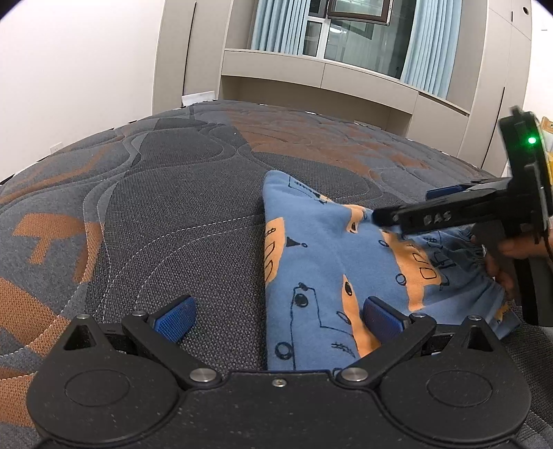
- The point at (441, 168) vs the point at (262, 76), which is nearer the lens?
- That's the point at (441, 168).
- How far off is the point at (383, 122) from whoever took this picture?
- Maybe 1899 millimeters.
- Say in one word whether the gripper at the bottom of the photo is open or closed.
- Open
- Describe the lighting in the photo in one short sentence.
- The scene is brightly and evenly lit, so the fabric's colours and pattern are easy to see.
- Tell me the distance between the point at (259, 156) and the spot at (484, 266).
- Around 357 millimeters, point to point.
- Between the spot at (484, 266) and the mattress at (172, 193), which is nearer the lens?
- The spot at (484, 266) is closer to the camera.
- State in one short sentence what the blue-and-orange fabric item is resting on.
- The blue-and-orange fabric item is resting on a dark quilted surface with rusty orange patches.
